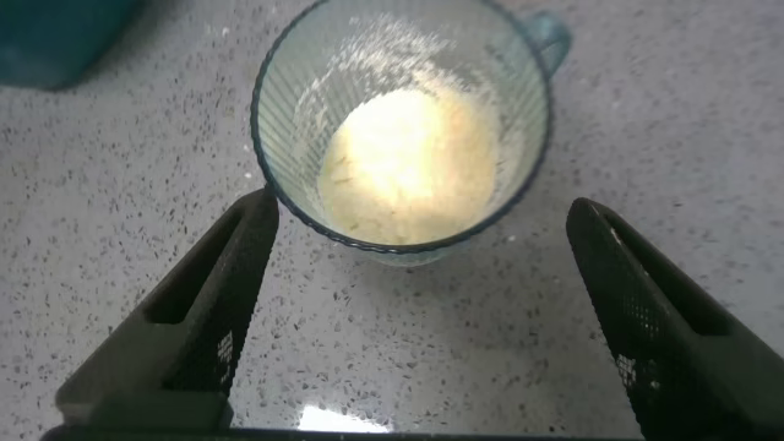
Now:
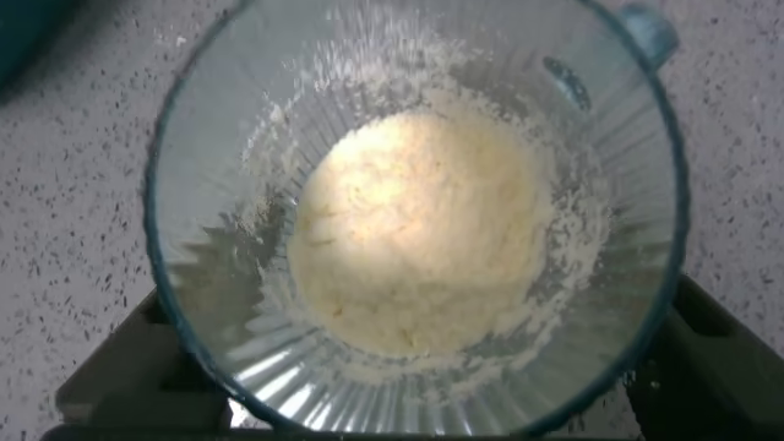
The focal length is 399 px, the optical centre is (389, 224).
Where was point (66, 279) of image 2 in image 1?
[139, 214]
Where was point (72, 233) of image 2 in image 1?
[143, 178]
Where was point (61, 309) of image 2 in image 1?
[136, 236]
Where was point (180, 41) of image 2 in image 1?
[225, 31]
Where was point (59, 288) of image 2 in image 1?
[134, 220]
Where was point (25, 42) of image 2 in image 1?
[106, 32]
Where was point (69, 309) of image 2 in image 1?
[142, 236]
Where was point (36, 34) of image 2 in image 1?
[114, 27]
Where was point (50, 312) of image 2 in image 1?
[127, 238]
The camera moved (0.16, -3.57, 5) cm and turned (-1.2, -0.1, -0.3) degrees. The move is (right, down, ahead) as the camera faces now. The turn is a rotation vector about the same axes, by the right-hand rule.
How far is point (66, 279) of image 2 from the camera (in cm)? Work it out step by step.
Match in image 1: (139, 214)
Lens distortion: small
Without the rotation = (139, 214) rotated by (1.2, 0.1, 0.3) degrees = (140, 204)
Shift in y = 204 - 279 = -75 px
Pixels from centre = 204 - 224 = -20 px
Depth = (focal length * move down - pixels from centre * move ahead) / shift = (399 * (-3.57) - (-20) * 5) / (-75) = (-1424.43 - (-100)) / (-75) = -1324.43 / (-75) = 17.7 cm
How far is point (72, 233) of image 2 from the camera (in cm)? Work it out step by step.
Match in image 1: (143, 178)
Lens distortion: small
Without the rotation = (143, 178) rotated by (1.2, 0.1, 0.3) degrees = (144, 168)
Shift in x = 144 - 72 = 72 px
Pixels from centre = 144 - 389 = -245 px
Depth = (focal length * move right - pixels from centre * move ahead) / shift = (399 * 0.16 - (-245) * 5) / 72 = (63.84 - (-1225)) / 72 = 1288.84 / 72 = 17.9 cm
